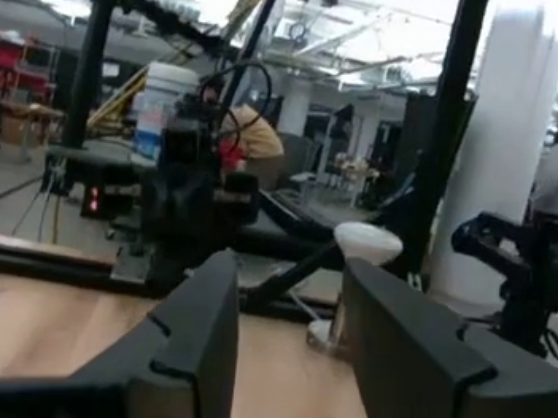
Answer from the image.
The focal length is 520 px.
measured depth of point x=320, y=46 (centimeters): 436.7
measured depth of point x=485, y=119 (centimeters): 375.7
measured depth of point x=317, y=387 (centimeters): 47.1
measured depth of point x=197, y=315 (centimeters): 7.6
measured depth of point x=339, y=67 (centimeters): 439.5
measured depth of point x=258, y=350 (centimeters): 50.2
